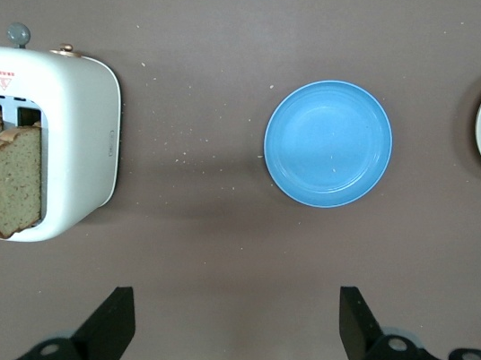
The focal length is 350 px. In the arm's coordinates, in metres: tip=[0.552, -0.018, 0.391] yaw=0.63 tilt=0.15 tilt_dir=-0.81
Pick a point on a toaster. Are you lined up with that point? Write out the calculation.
Toaster: pixel (63, 89)
Spot straight below the gripper: (249, 142)
Error right in the picture ≈ -0.200 m
Error up in the picture ≈ 0.092 m
Picture right, in the arm's axes = (cos(yaw), sin(yaw)) = (cos(0.63), sin(0.63)) = (0.808, 0.589)
Picture up, in the arm's axes = (-sin(yaw), cos(yaw)) = (-0.589, 0.808)
Move = error right × picture right + error up × picture up = -0.200 × (0.808, 0.589) + 0.092 × (-0.589, 0.808) = (-0.216, -0.043) m
New position = tip + move = (0.552, -0.018) + (-0.216, -0.043) = (0.336, -0.061) m
Length of the move = √((-0.216)² + (-0.043)²) = 0.220 m
Lined up (within 0.02 m)? 0.220 ≥ 0.02, so no
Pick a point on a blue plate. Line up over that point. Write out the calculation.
Blue plate: pixel (327, 141)
Spot straight below the gripper: (249, 142)
Error right in the picture ≈ 0.126 m
Error up in the picture ≈ 0.000 m
Picture right, in the arm's axes = (cos(yaw), sin(yaw)) = (cos(0.63), sin(0.63)) = (0.808, 0.589)
Picture up, in the arm's axes = (-sin(yaw), cos(yaw)) = (-0.589, 0.808)
Move = error right × picture right + error up × picture up = 0.126 × (0.808, 0.589) + 0.000 × (-0.589, 0.808) = (0.102, 0.074) m
New position = tip + move = (0.552, -0.018) + (0.102, 0.074) = (0.654, 0.056) m
Length of the move = √(0.102² + 0.074²) = 0.126 m
Already lined up (within 0.02 m)? 0.126 ≥ 0.02, so no
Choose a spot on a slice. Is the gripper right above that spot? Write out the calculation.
Slice: pixel (4, 171)
Spot straight below the gripper: (249, 142)
Error right in the picture ≈ -0.234 m
Error up in the picture ≈ 0.015 m (measured parallel to the ground, though from here the point appears below the landing spot)
Picture right, in the arm's axes = (cos(yaw), sin(yaw)) = (cos(0.63), sin(0.63)) = (0.808, 0.589)
Picture up, in the arm's axes = (-sin(yaw), cos(yaw)) = (-0.589, 0.808)
Move = error right × picture right + error up × picture up = -0.234 × (0.808, 0.589) + 0.015 × (-0.589, 0.808) = (-0.198, -0.126) m
New position = tip + move = (0.552, -0.018) + (-0.198, -0.126) = (0.354, -0.144) m
Length of the move = √((-0.198)² + (-0.126)²) = 0.235 m
Lined up (within 0.02 m)? 0.235 ≥ 0.02, so no
